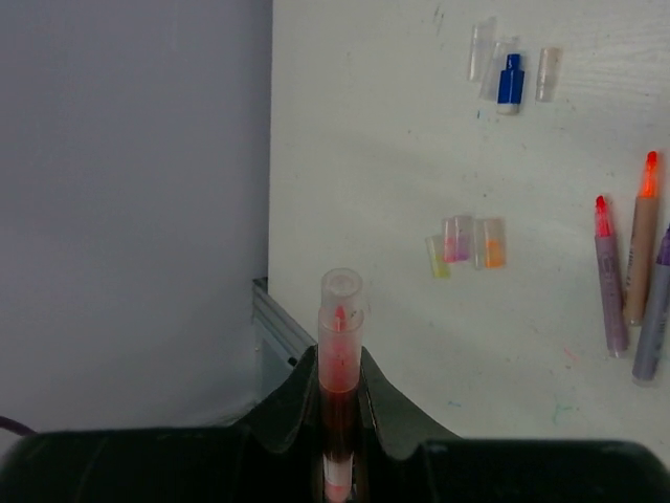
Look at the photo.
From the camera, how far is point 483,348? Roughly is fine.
0.37 m
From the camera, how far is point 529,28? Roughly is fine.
0.28 m
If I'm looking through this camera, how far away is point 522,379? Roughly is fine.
0.34 m
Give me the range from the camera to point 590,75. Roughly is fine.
0.26 m
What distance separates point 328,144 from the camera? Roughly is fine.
0.49 m
